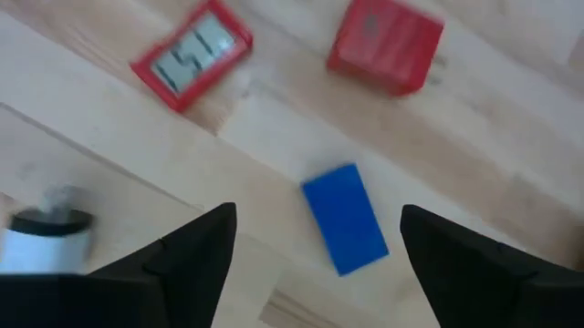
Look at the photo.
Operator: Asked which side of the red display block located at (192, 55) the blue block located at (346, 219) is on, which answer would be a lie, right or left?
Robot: Left
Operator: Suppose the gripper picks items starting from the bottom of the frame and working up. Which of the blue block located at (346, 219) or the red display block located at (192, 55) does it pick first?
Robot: The blue block
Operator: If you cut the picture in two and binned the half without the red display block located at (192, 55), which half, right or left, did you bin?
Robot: Right
